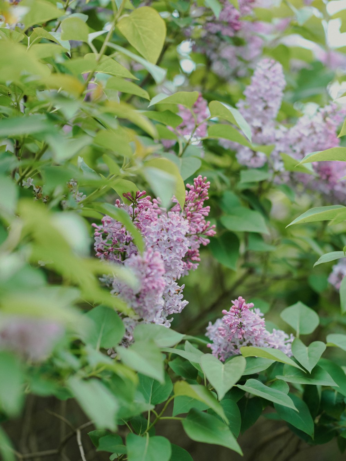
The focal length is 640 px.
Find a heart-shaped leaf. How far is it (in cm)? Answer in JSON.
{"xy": [222, 372], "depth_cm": 62.3}
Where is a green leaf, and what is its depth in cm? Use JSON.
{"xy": [268, 354], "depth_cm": 65.5}
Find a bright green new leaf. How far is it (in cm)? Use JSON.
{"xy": [307, 377], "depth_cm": 72.4}
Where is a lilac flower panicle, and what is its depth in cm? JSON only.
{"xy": [159, 253], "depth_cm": 63.0}
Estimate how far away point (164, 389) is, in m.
0.645
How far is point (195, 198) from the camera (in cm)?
73.5
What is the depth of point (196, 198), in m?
0.736
